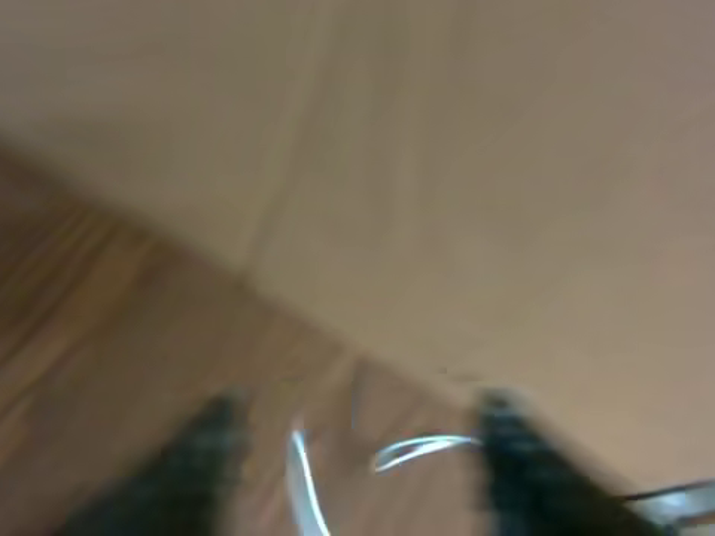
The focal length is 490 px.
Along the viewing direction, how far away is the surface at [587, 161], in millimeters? 239
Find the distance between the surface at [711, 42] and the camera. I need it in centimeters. 18.5
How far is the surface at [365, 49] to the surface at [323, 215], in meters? 0.126
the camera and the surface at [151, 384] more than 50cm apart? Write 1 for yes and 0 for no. 0
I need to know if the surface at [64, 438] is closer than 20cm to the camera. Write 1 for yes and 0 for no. 0
